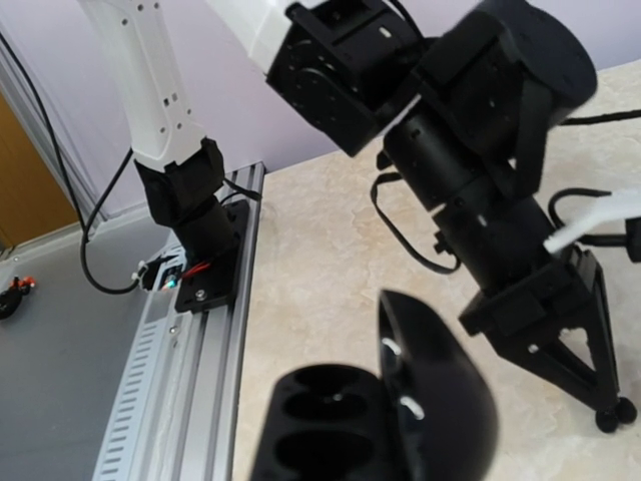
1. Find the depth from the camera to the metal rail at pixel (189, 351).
48.2 cm
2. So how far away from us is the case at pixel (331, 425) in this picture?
8.2 cm
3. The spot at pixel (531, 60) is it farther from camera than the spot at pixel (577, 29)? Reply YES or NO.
NO
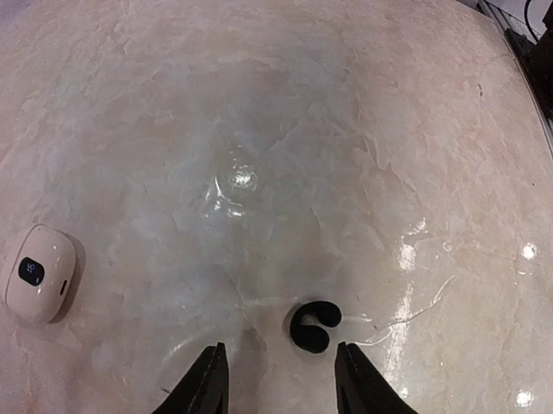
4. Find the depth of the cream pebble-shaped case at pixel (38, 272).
12.1 cm
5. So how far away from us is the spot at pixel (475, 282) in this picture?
16.4 cm
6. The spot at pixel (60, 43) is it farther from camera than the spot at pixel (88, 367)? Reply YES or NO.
YES
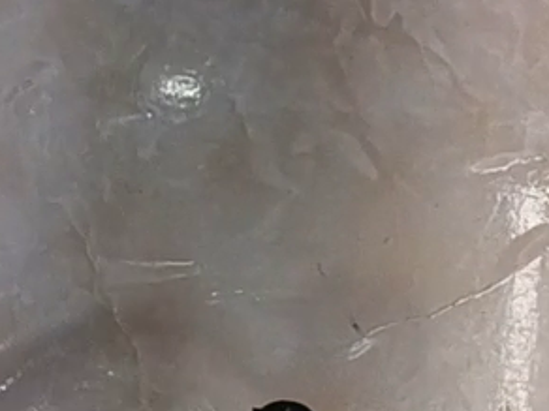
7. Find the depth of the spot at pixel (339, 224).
18.9 cm
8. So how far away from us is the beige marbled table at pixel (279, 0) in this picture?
21.3 cm
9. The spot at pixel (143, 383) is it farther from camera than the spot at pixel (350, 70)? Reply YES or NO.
NO
